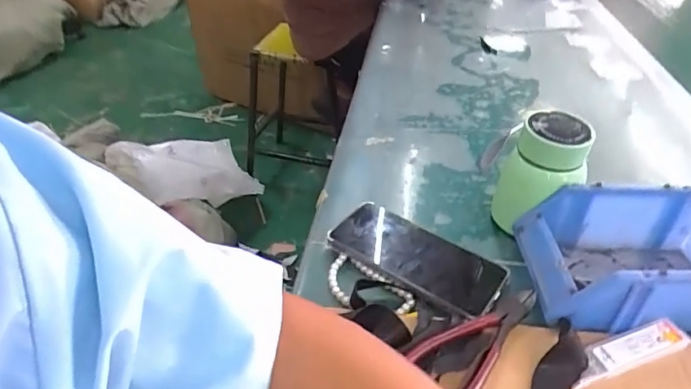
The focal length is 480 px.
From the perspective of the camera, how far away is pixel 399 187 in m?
0.570

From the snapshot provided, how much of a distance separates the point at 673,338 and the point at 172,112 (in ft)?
8.637

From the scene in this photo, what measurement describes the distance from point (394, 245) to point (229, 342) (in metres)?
0.273

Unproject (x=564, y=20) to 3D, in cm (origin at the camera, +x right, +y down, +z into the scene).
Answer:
(70.3, -55.9, 153.7)

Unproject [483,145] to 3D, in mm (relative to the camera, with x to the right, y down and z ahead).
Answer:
(191, -68, 662)

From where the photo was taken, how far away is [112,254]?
185 millimetres

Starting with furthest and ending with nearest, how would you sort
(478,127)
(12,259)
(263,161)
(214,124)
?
(214,124) → (263,161) → (478,127) → (12,259)

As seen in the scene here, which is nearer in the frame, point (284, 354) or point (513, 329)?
point (284, 354)

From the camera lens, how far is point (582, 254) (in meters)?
0.476

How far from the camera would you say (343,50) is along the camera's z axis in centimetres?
147.9

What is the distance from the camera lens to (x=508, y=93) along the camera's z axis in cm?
80.7

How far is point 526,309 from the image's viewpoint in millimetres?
400

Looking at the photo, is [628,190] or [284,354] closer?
[284,354]

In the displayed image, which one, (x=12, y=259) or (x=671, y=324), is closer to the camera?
(x=12, y=259)

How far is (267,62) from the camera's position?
206.5cm

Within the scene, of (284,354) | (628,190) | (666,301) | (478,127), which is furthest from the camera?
(478,127)

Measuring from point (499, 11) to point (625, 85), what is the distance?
64.9 centimetres

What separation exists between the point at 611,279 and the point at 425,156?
1.019 ft

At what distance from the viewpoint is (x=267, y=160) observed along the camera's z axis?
1988mm

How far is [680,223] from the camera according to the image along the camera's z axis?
465 millimetres

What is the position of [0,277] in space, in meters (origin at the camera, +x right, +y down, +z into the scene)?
(-0.115, 0.028, 0.159)

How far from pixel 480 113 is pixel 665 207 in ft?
1.083

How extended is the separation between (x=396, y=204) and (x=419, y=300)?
0.481ft
